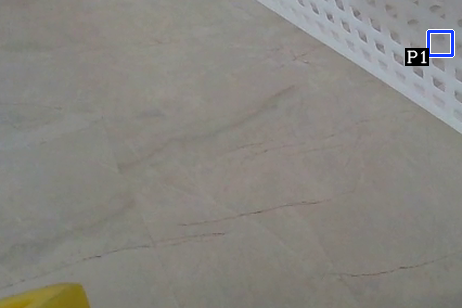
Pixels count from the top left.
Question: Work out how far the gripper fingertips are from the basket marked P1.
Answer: 109 mm

